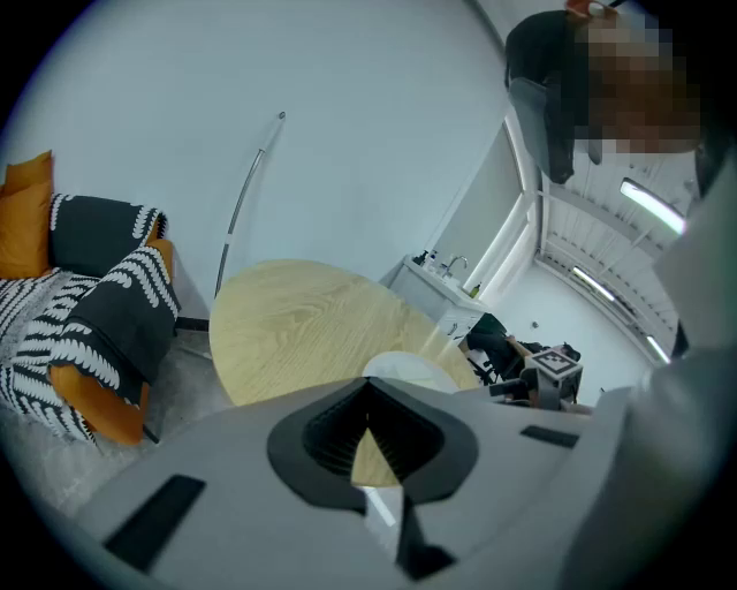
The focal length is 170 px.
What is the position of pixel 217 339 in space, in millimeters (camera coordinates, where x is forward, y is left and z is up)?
(165, 180, -53)

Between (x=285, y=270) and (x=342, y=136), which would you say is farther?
(x=342, y=136)

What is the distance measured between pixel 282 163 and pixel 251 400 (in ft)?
2.609

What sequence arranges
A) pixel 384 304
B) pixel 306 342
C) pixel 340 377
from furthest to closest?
pixel 384 304, pixel 306 342, pixel 340 377

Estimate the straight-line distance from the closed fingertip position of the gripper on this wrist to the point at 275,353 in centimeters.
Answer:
15.5

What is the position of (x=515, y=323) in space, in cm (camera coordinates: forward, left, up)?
(386.0, -398.4, -78.1)

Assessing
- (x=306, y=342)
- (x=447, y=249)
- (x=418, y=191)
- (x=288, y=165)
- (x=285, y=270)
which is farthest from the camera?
(x=447, y=249)

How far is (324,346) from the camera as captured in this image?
0.253 meters

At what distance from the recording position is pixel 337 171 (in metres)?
0.684

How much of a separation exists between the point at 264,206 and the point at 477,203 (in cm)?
175.4

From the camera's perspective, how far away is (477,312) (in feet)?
4.527

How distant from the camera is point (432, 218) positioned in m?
1.137

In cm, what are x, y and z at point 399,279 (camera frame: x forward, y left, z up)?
(126.6, -22.6, 11.1)

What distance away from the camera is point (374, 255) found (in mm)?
1080

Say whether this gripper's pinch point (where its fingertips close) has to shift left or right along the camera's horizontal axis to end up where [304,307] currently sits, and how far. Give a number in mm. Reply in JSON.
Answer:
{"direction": "left", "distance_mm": 128}

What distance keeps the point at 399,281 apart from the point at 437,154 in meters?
0.883

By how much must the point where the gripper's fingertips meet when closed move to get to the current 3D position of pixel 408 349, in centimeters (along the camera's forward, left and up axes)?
(24.6, -7.7, -6.5)

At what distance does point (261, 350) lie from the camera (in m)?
0.190

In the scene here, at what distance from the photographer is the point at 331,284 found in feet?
1.515

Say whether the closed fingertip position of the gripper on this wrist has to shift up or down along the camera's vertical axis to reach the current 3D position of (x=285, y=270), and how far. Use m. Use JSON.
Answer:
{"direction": "up", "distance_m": 0.114}

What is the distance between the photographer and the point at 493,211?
66.75 inches

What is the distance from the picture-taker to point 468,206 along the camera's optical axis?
53.62 inches

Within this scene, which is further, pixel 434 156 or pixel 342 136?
pixel 434 156

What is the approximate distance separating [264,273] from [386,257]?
895mm

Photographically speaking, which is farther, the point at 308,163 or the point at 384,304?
the point at 308,163

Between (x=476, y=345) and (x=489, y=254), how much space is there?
1.440 m

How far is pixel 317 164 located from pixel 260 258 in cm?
49.9
